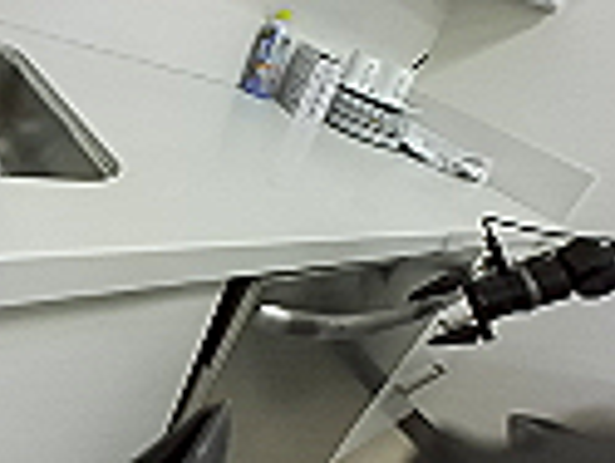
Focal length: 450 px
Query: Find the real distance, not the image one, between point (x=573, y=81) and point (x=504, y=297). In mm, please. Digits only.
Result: 893
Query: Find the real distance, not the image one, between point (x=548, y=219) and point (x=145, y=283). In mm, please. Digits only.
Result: 1228
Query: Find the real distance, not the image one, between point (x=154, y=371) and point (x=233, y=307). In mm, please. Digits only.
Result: 104
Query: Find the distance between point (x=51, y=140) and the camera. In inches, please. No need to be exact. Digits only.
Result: 20
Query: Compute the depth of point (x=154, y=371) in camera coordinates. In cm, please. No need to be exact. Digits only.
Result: 46
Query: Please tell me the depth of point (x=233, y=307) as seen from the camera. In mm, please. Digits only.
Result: 471
